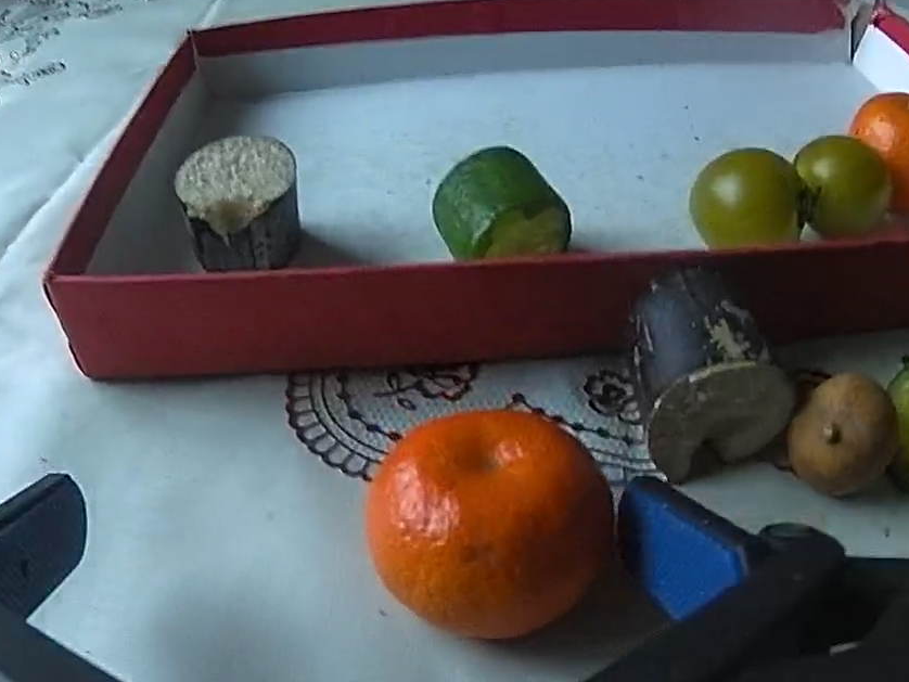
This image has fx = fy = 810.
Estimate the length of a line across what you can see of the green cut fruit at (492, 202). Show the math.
True size: about 3.6 cm
Opposite edges: (431, 208), (560, 197)
Size in pixels = sqrt((560 - 431)^2 + (208 - 197)^2) = 129 px
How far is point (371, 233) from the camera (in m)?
0.250
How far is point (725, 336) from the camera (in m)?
0.154
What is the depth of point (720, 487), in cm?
16.1
